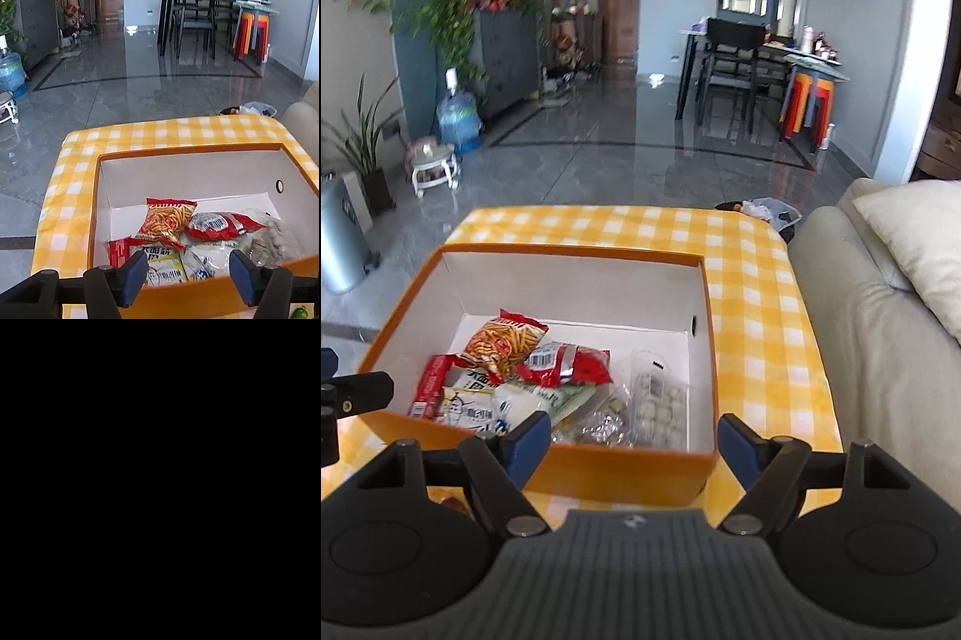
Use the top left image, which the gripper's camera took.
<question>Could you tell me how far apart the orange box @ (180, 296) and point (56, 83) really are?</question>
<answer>Approx. 229.3 centimeters</answer>
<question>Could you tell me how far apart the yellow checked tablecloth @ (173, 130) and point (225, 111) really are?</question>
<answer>Approx. 54.6 centimeters</answer>
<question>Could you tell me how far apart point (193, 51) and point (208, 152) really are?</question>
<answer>Approx. 276.0 centimeters</answer>
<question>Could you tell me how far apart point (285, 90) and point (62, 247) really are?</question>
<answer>Approx. 214.6 centimeters</answer>
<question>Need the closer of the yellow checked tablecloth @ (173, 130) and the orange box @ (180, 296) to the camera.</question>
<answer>The orange box</answer>
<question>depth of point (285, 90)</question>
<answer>Approx. 199.8 centimeters</answer>
